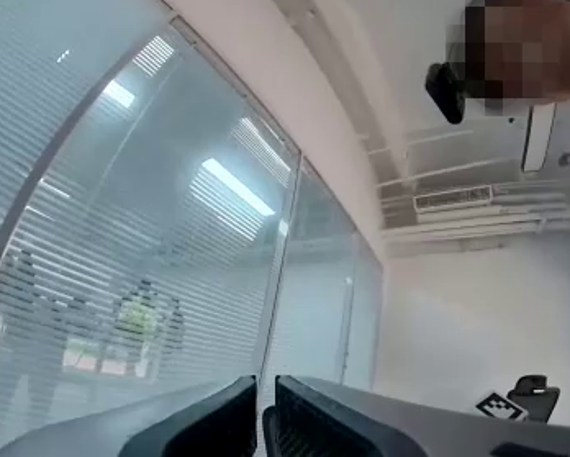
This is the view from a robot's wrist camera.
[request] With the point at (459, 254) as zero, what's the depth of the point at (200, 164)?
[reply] -186.9 cm
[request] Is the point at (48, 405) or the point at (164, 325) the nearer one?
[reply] The point at (48, 405)
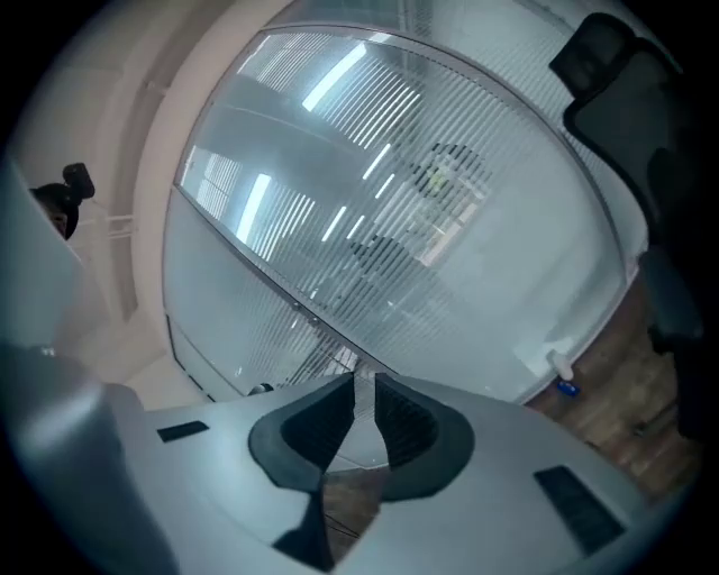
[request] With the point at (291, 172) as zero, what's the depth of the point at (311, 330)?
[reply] 15.3 cm
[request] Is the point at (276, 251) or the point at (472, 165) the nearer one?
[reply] The point at (472, 165)
